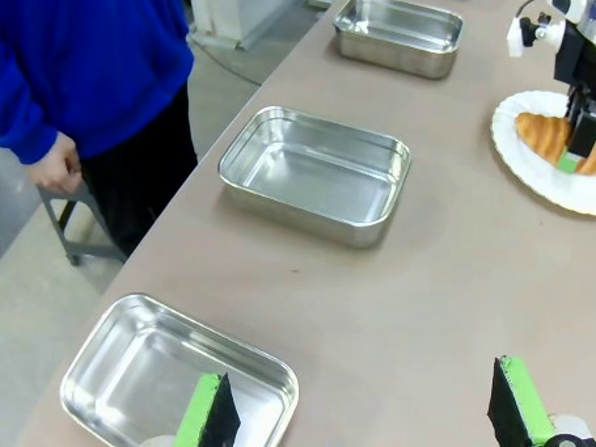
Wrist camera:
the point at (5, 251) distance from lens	1.612 m
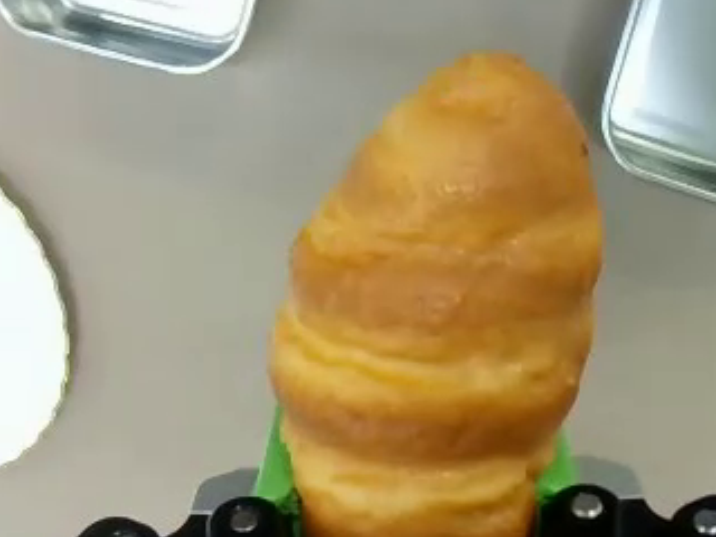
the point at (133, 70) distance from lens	0.402 m
